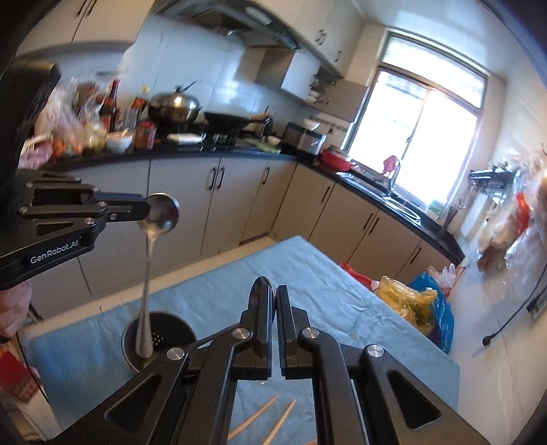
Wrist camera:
### Who is nearer to the camera, point (357, 287) or point (377, 143)?
point (357, 287)

### Now find how far point (162, 180) is from point (369, 300). (in centimetres)
90.9 centimeters

### how far point (357, 287) from point (196, 352)
(in centimetres)
52.1 centimeters

### the depth at point (196, 352) (centimetres)?
6.9 centimeters

